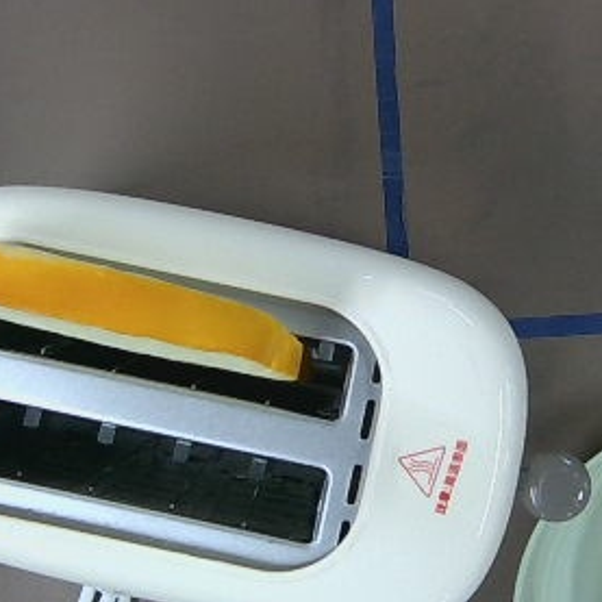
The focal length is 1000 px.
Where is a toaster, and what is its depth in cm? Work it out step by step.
Location: (335, 498)
Edges: (153, 598), (233, 217)
Size in pixels = √((233 − 153)² + (598 − 217)²) = 389 px
Physical size ≈ 13.0 cm
Depth = focal length × physical size / size in pixels = 1000 × 13.0 / 389 = 33.4 cm
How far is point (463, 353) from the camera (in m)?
0.33
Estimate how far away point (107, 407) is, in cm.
33.6
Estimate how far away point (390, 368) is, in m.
0.33
